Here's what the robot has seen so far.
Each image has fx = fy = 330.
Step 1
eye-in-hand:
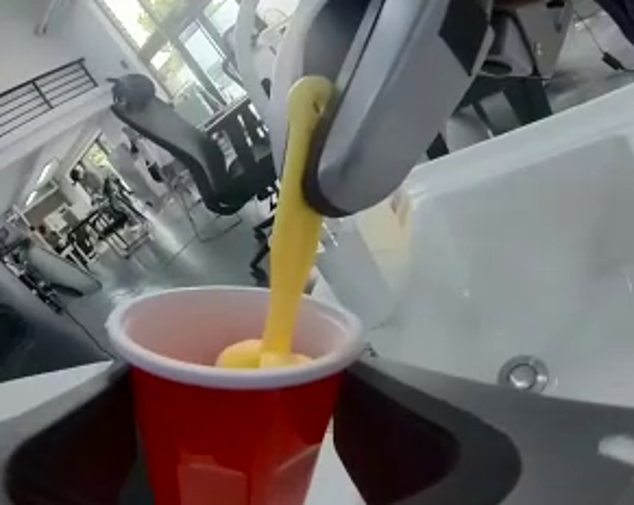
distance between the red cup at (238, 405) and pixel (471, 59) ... 11 cm
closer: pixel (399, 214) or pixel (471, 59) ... pixel (471, 59)
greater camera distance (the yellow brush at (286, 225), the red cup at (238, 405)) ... the yellow brush
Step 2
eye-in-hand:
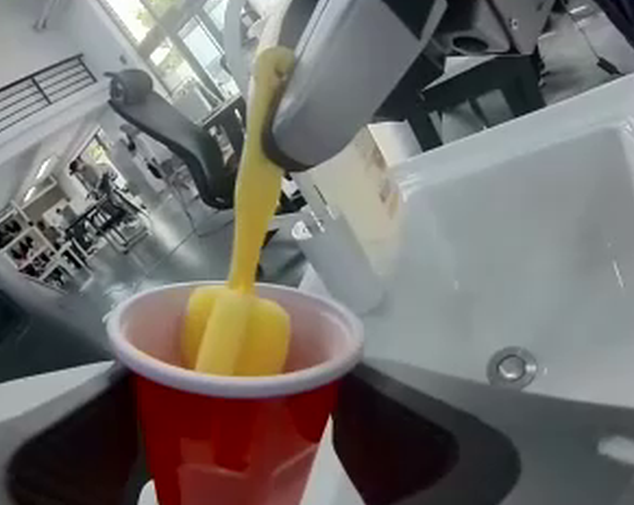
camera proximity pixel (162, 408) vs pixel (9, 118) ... pixel (162, 408)
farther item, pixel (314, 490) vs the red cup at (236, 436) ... pixel (314, 490)
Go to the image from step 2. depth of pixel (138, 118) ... 112 cm
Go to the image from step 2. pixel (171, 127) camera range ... 125 cm
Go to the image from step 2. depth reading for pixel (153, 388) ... 6 cm
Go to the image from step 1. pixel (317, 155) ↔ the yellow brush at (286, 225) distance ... 2 cm
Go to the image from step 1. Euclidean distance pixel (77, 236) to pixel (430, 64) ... 542 cm
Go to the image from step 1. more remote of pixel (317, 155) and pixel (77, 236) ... pixel (77, 236)
